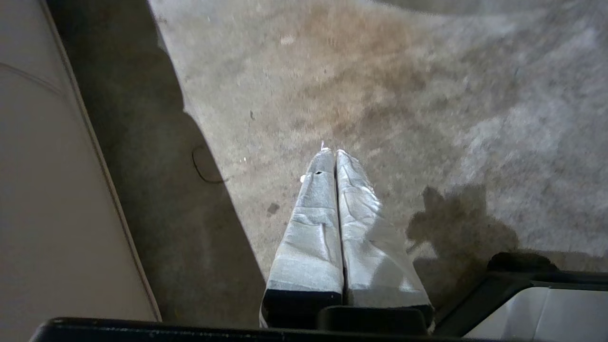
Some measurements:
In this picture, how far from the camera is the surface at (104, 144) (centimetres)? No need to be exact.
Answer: Looks like 64 cm.
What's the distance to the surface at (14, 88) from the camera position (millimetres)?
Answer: About 365 mm.
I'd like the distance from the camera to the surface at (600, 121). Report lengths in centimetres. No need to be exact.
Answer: That's 58 cm.
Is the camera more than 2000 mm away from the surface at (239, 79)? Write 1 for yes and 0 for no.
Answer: 0
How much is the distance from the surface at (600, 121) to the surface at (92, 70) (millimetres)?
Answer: About 1030 mm apart.
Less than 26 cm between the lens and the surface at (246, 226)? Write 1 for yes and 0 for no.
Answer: 0
